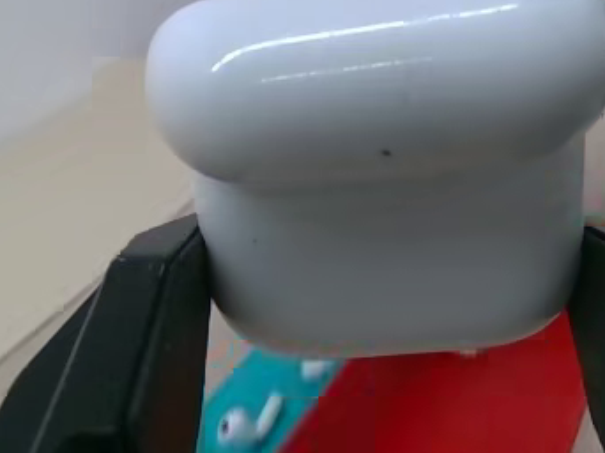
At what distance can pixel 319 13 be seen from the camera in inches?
2.82

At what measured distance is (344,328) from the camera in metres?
0.09

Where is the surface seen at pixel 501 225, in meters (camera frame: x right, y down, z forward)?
(0.024, 0.000, 0.084)

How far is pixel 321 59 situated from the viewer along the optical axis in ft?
0.23

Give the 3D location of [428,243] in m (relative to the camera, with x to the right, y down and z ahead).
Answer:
(0.015, 0.002, 0.085)

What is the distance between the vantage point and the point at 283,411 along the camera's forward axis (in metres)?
0.26

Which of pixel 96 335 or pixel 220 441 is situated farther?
pixel 220 441

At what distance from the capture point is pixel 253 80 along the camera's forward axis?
0.07 metres

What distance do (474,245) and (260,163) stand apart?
0.03 m

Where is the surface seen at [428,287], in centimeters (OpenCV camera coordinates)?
(1.6, 0.8, 8.8)

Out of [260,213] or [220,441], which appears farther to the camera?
[220,441]

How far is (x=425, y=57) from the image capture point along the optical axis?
0.07 meters

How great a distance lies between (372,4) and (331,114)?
0.49 inches

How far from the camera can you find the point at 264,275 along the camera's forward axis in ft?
0.29

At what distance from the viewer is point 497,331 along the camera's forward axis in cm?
9.1

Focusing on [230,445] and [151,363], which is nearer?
[151,363]

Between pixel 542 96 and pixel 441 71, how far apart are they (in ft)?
0.03

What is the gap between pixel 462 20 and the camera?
2.69 inches

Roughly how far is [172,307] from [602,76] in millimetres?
51

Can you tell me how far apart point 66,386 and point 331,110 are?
36 mm
